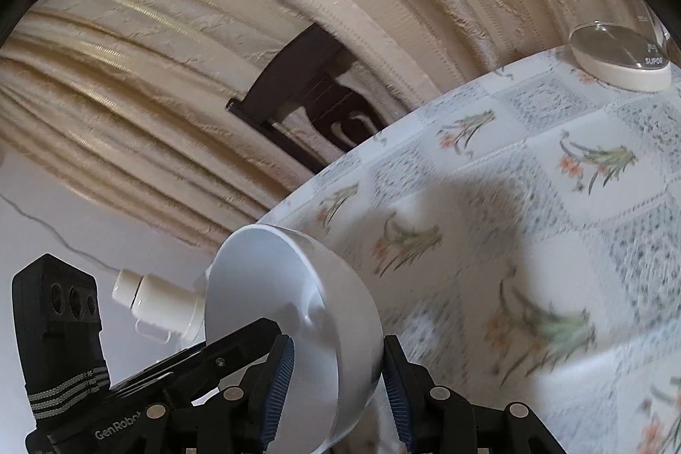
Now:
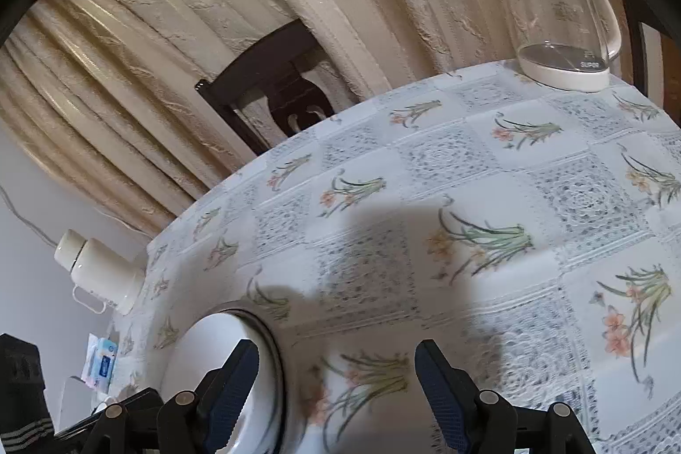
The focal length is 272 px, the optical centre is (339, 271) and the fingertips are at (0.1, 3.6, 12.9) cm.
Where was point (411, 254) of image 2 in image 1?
[467, 338]
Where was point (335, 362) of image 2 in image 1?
[387, 441]
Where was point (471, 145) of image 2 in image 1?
[536, 185]
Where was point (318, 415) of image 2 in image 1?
out of view
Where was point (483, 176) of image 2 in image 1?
[550, 234]
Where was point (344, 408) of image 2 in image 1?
out of view
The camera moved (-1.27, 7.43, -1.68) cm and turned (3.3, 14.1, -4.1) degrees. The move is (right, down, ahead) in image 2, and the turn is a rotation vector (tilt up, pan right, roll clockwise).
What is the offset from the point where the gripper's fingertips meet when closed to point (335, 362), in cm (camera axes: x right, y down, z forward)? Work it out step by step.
Match in image 1: (387, 441)
Lens distortion: too large to triangulate
Estimated depth ≈ 18.4 cm
Right of the camera ≈ -0.2 cm
Down from the camera ≈ 6.4 cm
Offset = (right, down, depth) − fingertips = (-0.2, 6.4, 18.4) − (0.1, 3.6, 12.9) = (-0.3, 2.8, 5.5) cm
Is that point where the fingertips would close? no
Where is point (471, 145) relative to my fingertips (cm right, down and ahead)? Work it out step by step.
Match in image 1: (536, 185)
Lens distortion: too large to triangulate
Estimated depth ≈ 22.3 cm
Right of the camera ≈ 13.0 cm
Down from the camera ≈ -12.3 cm
Offset = (right, down, depth) − fingertips = (13.0, -12.3, 22.3) − (0.1, 3.6, 12.9) = (12.9, -15.9, 9.4) cm
Is that point where the fingertips would close? no
